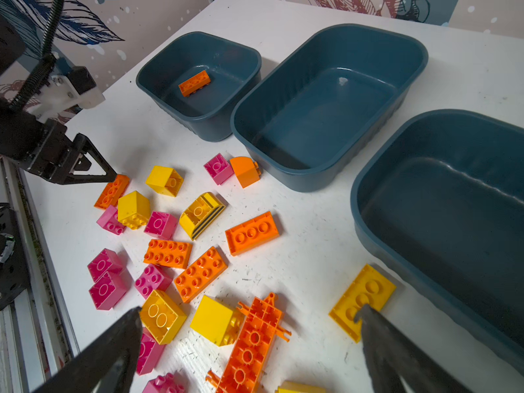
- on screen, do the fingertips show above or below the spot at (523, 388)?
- above
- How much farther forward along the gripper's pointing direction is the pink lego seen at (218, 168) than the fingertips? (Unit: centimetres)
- 25.5 cm
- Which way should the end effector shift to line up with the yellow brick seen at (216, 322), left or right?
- left
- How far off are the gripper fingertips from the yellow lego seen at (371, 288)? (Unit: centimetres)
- 17.7 cm
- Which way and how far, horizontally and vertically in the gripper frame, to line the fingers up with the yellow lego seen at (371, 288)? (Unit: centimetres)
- right: 12.1 cm, down: 9.1 cm
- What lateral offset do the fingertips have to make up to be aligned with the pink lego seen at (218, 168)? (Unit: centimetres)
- left: 4.7 cm
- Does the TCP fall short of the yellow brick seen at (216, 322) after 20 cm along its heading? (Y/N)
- N
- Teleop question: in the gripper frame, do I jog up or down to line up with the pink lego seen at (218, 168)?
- down
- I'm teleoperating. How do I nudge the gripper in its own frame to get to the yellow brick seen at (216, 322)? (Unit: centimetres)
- left: 3.3 cm, down: 12.2 cm, forward: 8.2 cm
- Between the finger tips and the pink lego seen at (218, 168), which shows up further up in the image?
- the pink lego seen at (218, 168)
